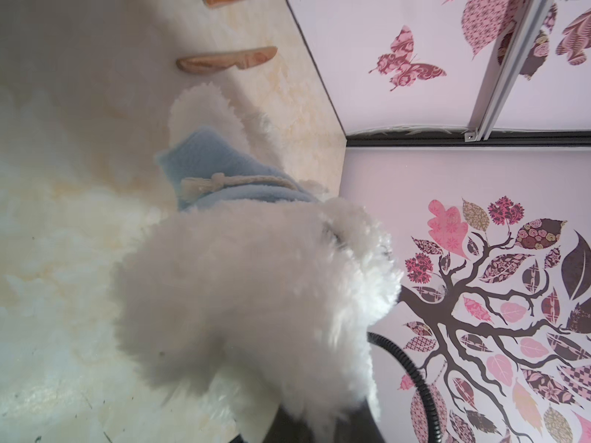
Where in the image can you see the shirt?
[222, 180]

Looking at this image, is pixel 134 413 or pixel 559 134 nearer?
pixel 134 413

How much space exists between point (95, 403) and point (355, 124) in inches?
33.14

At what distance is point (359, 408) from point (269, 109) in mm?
436

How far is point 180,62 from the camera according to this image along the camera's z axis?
0.898 ft

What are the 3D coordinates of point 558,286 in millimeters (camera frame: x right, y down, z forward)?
(674, 157, 575)

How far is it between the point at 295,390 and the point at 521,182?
0.897 metres

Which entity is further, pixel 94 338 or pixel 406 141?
pixel 406 141

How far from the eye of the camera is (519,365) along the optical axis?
0.580 m

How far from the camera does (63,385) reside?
0.224 metres

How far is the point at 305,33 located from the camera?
53.6 centimetres

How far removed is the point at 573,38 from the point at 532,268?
1.633 ft

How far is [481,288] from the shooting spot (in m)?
0.647

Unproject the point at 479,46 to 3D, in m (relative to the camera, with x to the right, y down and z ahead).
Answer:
(0.399, -0.354, 0.483)

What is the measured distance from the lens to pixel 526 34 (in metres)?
0.396

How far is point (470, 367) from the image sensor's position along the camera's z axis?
624 millimetres

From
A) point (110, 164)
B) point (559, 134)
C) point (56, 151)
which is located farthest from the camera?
point (559, 134)

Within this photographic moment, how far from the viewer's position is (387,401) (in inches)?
27.34
